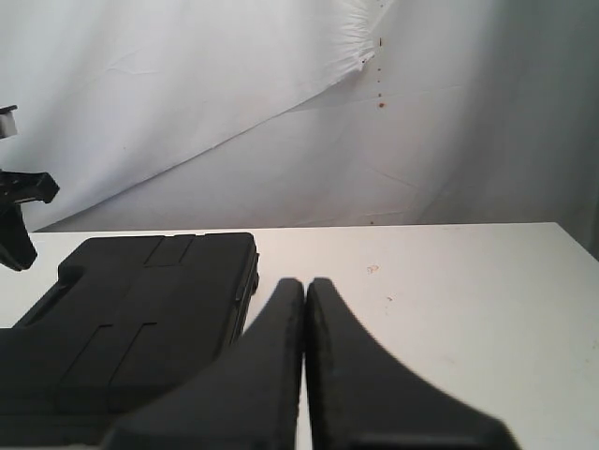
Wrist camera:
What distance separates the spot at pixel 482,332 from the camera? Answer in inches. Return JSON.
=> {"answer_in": 18.6}
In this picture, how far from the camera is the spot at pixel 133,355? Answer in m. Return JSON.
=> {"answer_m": 0.368}
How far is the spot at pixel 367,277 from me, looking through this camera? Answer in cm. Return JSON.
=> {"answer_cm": 57.5}
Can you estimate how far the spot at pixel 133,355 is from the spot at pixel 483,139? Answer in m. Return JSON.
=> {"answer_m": 0.793}
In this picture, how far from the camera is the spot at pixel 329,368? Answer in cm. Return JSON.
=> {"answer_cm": 7.4}
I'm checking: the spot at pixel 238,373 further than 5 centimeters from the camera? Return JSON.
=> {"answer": true}
